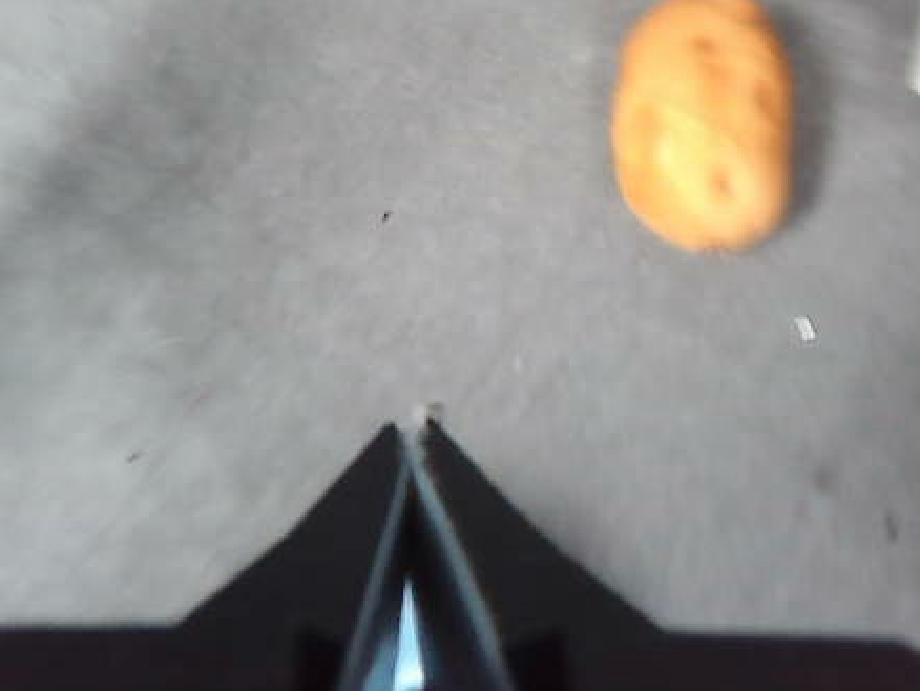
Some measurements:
Q1. How far off are the gripper fingertips from the potato?
[1] 420 mm
[2] 220 mm
A1. [2] 220 mm

